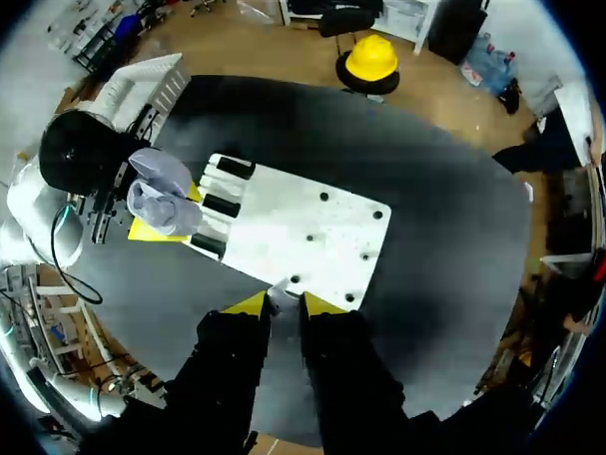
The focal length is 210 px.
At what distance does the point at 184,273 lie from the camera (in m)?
0.31

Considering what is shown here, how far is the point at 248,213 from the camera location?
30.4 cm

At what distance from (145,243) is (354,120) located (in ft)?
1.45

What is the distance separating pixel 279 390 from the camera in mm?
280

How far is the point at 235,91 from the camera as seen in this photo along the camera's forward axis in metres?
0.34

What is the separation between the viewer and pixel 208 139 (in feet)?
1.08

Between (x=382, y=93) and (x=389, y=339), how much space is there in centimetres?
95.2

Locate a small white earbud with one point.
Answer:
(281, 296)

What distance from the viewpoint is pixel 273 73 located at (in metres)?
1.18

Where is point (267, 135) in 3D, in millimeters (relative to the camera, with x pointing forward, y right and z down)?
(321, -58, -152)

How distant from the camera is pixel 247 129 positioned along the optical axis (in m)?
0.33

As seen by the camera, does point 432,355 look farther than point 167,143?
No

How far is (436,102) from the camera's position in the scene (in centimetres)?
105.5

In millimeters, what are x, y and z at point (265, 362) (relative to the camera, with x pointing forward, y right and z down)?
(288, -58, 220)

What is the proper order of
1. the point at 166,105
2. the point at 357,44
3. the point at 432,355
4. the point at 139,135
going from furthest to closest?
the point at 357,44
the point at 166,105
the point at 432,355
the point at 139,135

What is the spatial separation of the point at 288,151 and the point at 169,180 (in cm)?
24.5

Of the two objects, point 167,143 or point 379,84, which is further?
point 379,84

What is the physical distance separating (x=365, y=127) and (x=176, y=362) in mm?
557
